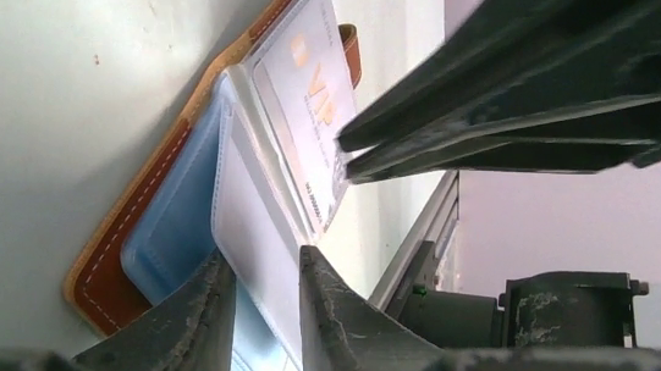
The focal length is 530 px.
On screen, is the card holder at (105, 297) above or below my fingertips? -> Below.
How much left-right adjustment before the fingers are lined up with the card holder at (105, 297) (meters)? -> 0.037 m to the left.
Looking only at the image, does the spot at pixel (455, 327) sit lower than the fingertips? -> Yes.
